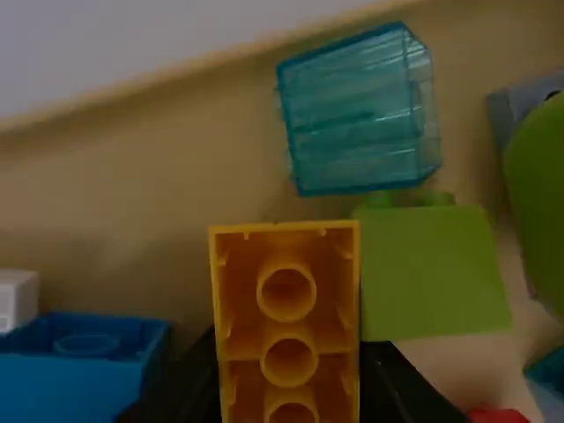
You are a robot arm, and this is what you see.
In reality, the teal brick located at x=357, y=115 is thirty-eight millimetres wide.
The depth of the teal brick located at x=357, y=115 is eighty millimetres.
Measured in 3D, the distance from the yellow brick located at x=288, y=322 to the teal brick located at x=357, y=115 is forty-nine millimetres.
